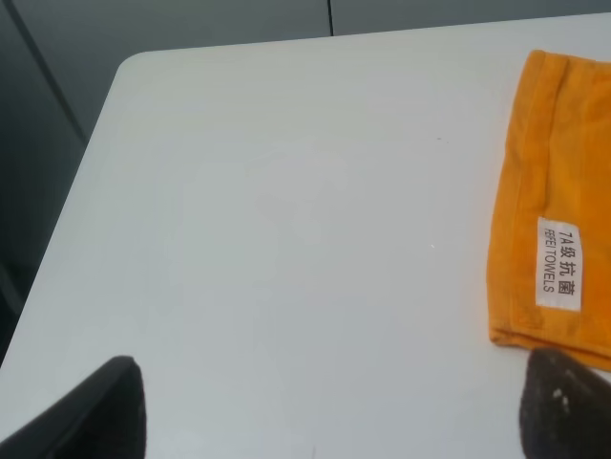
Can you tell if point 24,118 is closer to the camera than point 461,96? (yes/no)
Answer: no
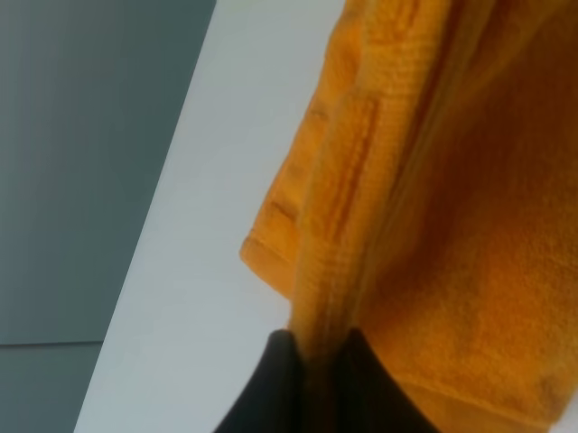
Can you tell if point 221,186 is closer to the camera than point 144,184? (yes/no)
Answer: yes
